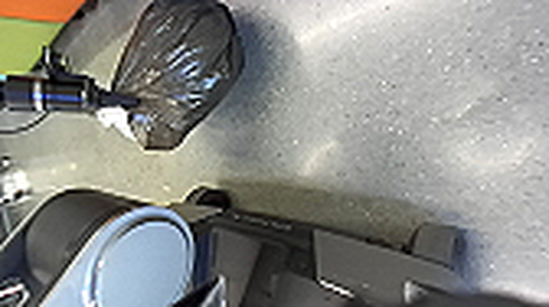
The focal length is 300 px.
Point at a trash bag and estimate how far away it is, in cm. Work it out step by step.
Pixel: (181, 63)
Opposite edges: (129, 50), (223, 96)
Apparent size = √((223 - 129)² + (96 - 50)²) = 105 px
Real size ≈ 20.3 cm
Depth = focal length · real size / apparent size = 300 · 20.3 / 105 = 58.0 cm
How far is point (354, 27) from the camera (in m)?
0.57
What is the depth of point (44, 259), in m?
0.31
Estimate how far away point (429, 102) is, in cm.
51.1
